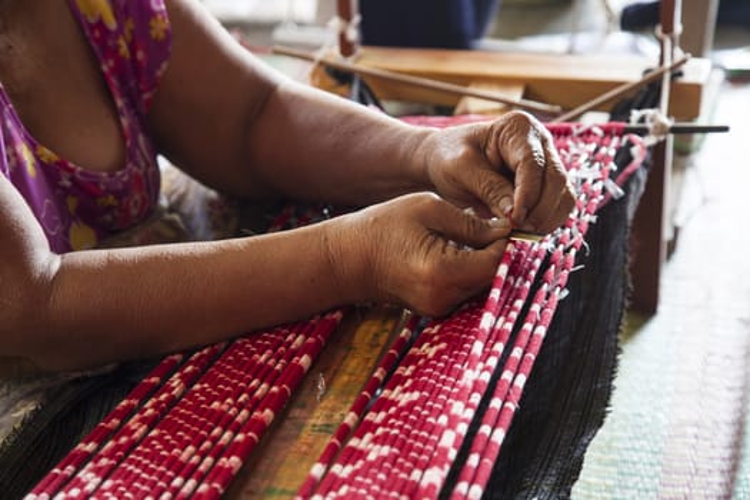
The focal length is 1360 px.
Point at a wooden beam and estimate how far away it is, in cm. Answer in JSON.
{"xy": [527, 72], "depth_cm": 175.7}
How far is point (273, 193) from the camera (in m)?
1.519
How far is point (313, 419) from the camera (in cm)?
117.5
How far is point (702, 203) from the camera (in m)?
2.268
